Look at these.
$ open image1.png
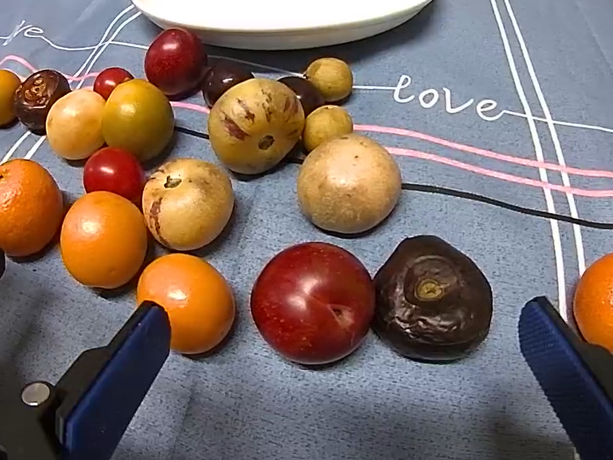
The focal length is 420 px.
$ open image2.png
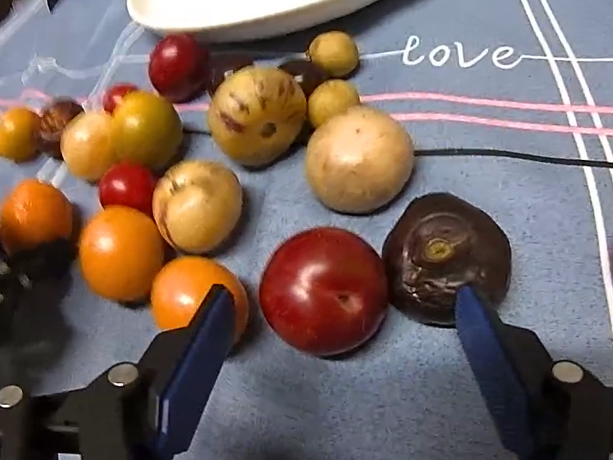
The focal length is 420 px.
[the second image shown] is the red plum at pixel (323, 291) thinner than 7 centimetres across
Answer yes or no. Yes.
